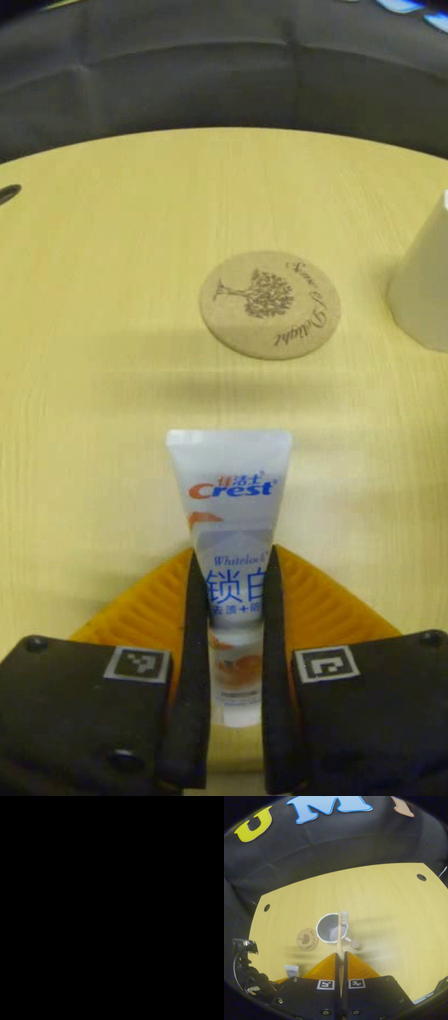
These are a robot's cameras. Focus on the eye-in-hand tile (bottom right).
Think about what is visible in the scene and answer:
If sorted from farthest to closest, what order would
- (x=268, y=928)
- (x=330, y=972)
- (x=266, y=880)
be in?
1. (x=266, y=880)
2. (x=268, y=928)
3. (x=330, y=972)

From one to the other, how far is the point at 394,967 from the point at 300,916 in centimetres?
41.0

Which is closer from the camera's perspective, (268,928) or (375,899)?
(375,899)

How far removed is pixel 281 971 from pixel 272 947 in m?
0.13

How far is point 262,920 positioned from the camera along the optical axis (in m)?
0.46

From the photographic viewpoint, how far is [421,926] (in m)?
0.25

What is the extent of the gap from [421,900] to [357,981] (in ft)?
1.38

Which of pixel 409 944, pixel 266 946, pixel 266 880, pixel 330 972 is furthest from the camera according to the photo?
pixel 266 880

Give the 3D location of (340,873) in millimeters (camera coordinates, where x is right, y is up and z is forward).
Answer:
(22, 221, 525)

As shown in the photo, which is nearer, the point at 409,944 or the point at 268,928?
the point at 409,944

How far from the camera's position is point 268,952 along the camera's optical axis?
338 mm

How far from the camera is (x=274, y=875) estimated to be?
52.2cm

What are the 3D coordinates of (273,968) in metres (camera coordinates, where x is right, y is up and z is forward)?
(-0.278, -0.289, 0.290)

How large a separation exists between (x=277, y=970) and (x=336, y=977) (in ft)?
1.27

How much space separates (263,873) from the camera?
0.49 metres

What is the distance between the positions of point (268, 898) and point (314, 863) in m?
0.41

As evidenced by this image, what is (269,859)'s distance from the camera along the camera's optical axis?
1.364ft

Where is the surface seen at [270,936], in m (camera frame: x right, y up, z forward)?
(-0.316, -0.150, 0.384)

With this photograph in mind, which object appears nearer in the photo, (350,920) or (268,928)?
(350,920)

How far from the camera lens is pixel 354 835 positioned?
352 mm

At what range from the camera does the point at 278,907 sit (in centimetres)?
48.2

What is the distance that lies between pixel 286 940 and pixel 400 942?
1.365ft

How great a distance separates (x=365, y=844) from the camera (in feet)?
1.28
